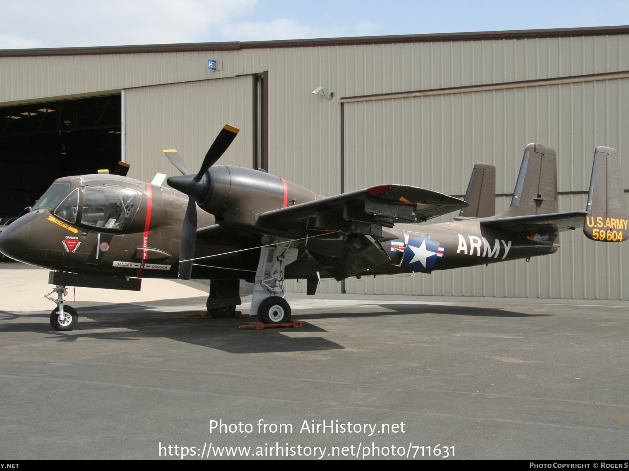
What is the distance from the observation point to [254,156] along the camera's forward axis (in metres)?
22.7

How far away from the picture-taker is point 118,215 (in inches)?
423

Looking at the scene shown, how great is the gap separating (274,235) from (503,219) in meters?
6.93

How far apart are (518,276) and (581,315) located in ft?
17.8

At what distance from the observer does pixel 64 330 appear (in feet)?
35.4

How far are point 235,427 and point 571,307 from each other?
1415cm

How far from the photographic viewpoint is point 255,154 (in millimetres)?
22761

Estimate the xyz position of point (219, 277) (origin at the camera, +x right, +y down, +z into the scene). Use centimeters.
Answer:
(-237, 105, 1287)

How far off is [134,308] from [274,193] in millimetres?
8349

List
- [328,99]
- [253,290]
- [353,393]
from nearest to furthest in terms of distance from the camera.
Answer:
1. [353,393]
2. [253,290]
3. [328,99]

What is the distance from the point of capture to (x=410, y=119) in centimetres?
2075

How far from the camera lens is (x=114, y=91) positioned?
2450 centimetres

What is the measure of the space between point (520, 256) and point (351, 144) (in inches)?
356

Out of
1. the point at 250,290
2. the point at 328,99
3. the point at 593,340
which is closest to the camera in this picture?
the point at 593,340

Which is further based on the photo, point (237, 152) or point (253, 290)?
point (237, 152)

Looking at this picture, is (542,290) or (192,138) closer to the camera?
(542,290)

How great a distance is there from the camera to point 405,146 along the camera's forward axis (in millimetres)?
20822

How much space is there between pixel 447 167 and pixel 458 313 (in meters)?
7.46

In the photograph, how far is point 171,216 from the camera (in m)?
11.4

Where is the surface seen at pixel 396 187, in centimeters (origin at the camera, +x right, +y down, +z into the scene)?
(135, -79, 854)

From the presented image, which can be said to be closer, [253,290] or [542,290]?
[253,290]

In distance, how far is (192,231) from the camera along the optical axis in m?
10.5

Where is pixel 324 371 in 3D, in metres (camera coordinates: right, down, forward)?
(0.13, 1.89, 7.20)
